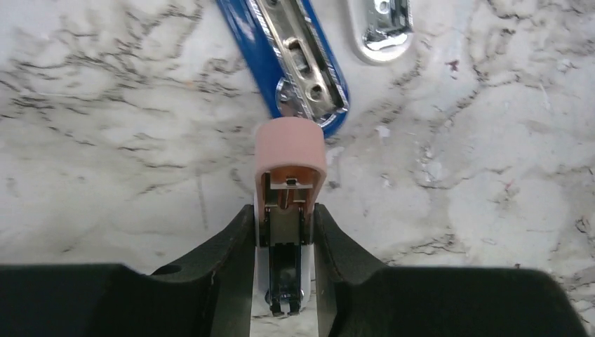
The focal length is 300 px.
How far does the camera sit from the surface at x=44, y=116? No need to be exact. Answer: about 0.13 m
Camera distance of the surface at x=360, y=233? No need to be exact. Answer: about 0.17 m
How far off is the surface at x=226, y=173 from whoever took this picture? No need to be exact. Answer: about 0.15 m
Quick check: how far is the surface at x=44, y=116 from the surface at x=197, y=38? No need to be exact. Answer: about 0.07 m
Say the depth of the surface at x=500, y=49. No need to be exact. Answer: about 0.15 m
